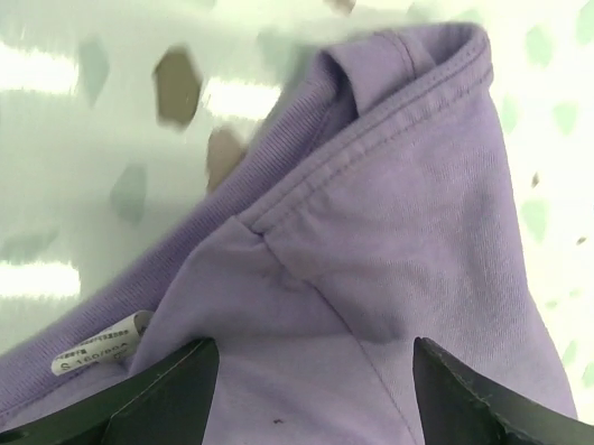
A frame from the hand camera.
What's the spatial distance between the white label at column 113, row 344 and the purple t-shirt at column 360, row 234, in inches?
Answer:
3.4 in
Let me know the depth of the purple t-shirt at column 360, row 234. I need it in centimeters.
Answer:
14.4 cm
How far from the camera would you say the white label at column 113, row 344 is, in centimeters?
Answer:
13.5 cm
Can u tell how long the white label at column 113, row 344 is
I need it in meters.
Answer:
0.030 m
